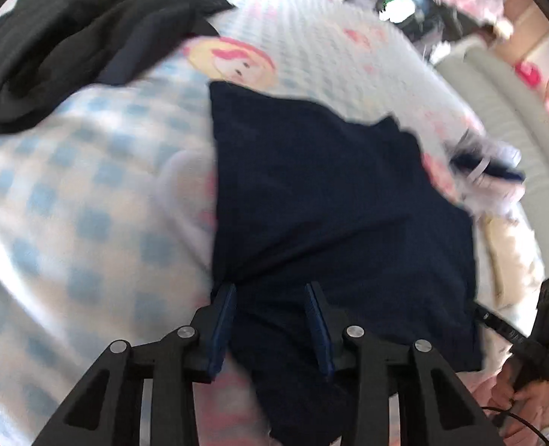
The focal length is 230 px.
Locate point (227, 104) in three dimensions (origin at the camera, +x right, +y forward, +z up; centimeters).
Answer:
(-3.8, 16.9, 9.6)

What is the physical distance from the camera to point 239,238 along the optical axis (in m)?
0.126

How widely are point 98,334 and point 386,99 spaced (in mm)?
511

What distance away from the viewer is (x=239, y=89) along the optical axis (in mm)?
181

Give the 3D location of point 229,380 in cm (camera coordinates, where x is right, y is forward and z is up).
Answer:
(-2.3, 9.8, -8.1)

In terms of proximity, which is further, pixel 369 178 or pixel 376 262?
pixel 369 178

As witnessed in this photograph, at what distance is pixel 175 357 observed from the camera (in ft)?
0.197

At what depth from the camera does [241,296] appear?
0.392ft

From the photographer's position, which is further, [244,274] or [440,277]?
[440,277]

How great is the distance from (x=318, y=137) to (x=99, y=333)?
0.204m

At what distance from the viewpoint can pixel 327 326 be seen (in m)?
0.080

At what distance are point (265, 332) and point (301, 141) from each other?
14.1 cm

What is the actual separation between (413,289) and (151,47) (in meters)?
0.304

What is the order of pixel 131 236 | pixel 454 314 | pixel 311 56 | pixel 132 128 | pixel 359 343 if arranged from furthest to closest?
pixel 311 56 > pixel 454 314 > pixel 132 128 > pixel 131 236 > pixel 359 343

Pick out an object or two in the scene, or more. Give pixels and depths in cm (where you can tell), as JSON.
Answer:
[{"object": "checked blanket", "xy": [85, 204], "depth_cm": 8.4}, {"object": "navy garment", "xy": [330, 204], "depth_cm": 16.0}, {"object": "grey padded headboard", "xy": [518, 103]}]

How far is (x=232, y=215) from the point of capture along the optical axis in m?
0.130

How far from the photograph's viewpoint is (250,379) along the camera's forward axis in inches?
4.05

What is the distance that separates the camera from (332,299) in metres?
0.136
